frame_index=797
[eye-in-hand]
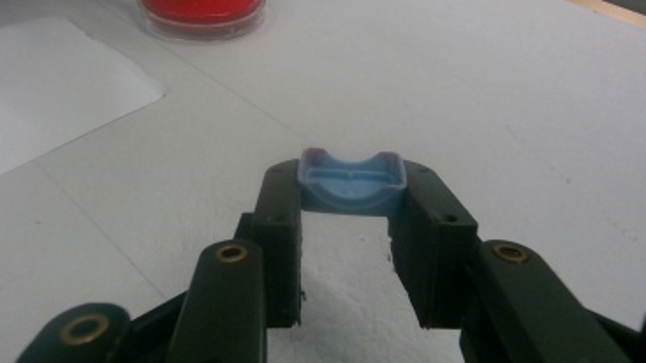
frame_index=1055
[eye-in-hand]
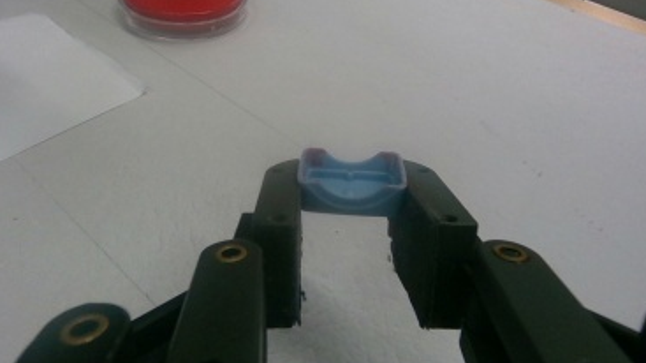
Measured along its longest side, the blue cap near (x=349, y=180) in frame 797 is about 23 mm.
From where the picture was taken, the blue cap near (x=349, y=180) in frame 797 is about 83 mm away.
